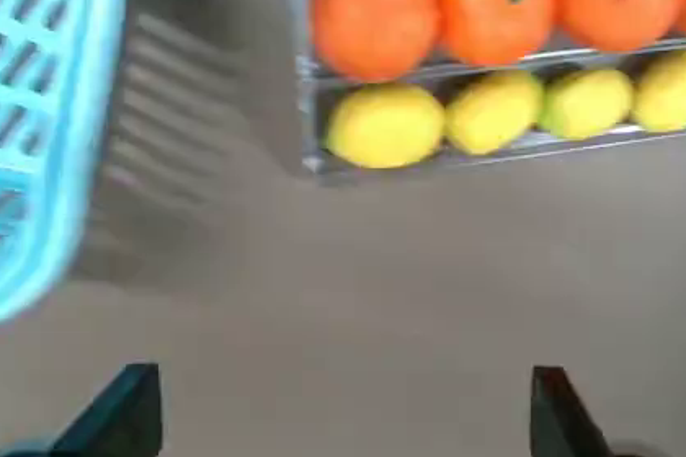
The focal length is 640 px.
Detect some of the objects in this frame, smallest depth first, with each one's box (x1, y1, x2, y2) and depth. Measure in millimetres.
1. yellow lemon: [325, 83, 444, 170]; 440 mm
2. yellow lemon: [446, 70, 544, 155]; 460 mm
3. yellow lemon: [541, 69, 634, 140]; 476 mm

